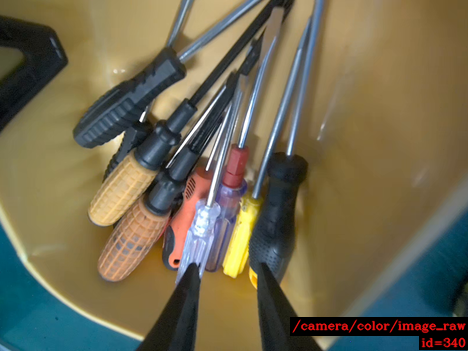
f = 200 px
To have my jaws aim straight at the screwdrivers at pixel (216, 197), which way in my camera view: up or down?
Go up.
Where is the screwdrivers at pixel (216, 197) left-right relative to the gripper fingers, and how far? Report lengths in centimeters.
0.5 centimeters to the left to line up with the screwdrivers at pixel (216, 197).
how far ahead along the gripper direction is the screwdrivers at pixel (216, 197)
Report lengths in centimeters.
4.4 centimeters.
